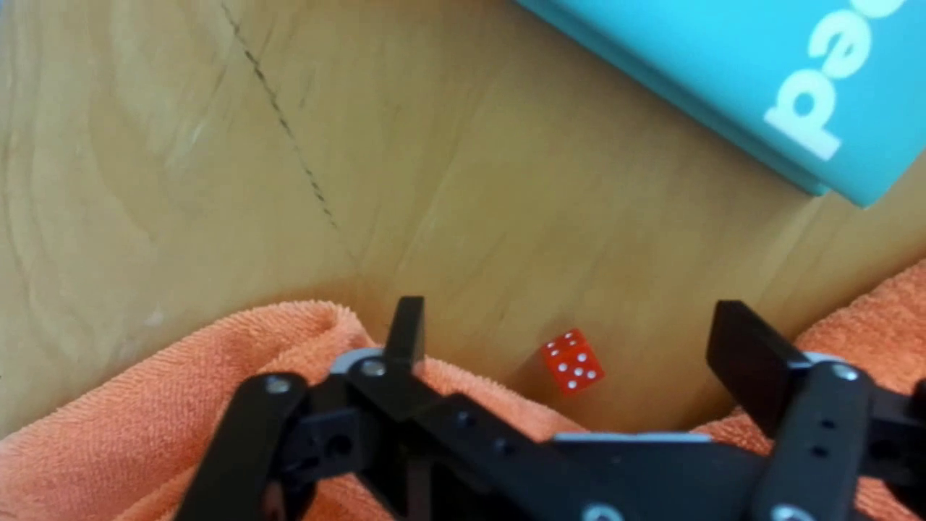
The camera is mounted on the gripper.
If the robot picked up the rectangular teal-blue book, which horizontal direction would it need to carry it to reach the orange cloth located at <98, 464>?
Left.

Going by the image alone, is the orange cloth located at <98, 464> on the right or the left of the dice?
Left.

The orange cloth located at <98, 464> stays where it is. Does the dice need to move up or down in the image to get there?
Down.

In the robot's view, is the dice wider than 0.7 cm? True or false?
True.

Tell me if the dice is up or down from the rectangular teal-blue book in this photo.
Down.

